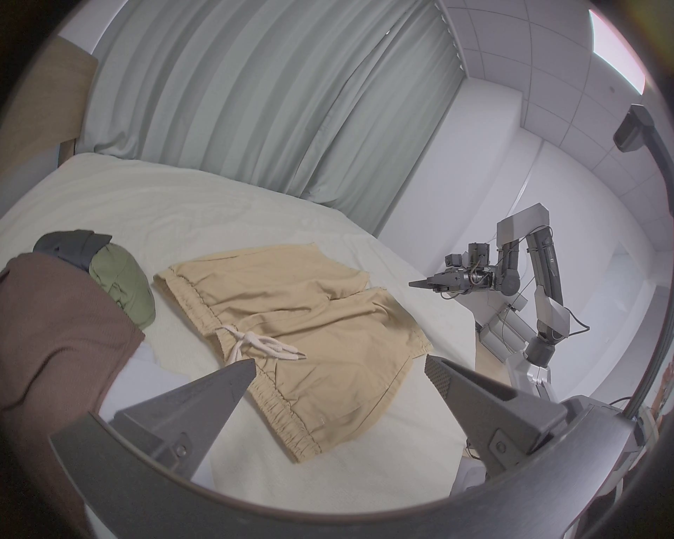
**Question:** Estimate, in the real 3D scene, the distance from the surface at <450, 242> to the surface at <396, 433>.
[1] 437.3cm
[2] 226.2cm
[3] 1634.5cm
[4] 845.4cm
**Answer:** [2] 226.2cm

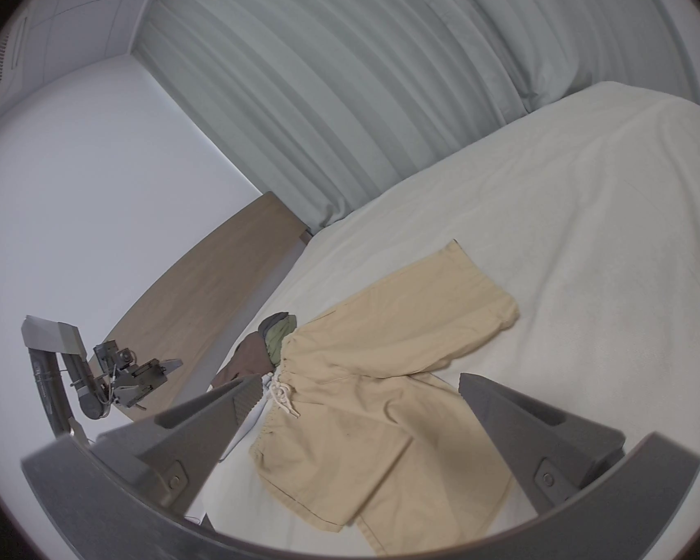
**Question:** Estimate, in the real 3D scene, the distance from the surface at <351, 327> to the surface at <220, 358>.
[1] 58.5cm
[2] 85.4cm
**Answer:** [2] 85.4cm

